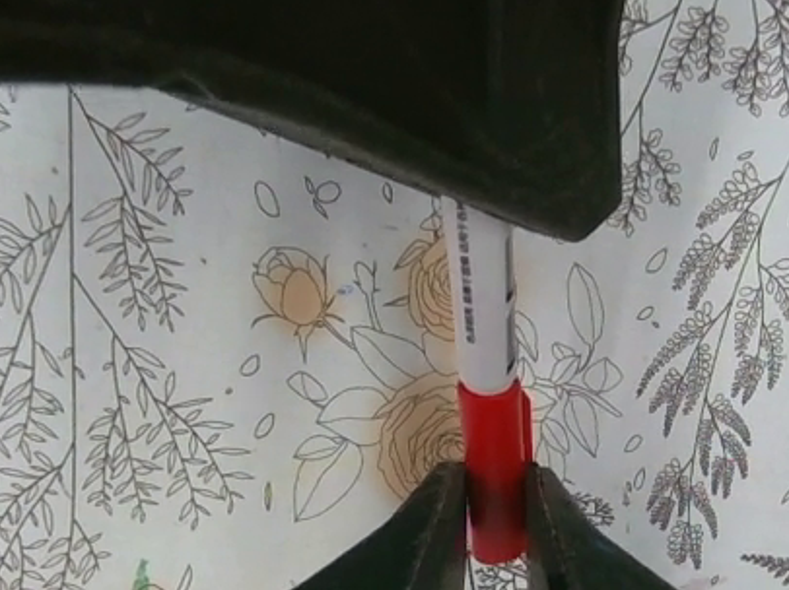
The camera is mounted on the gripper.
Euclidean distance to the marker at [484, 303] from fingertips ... 4.5cm
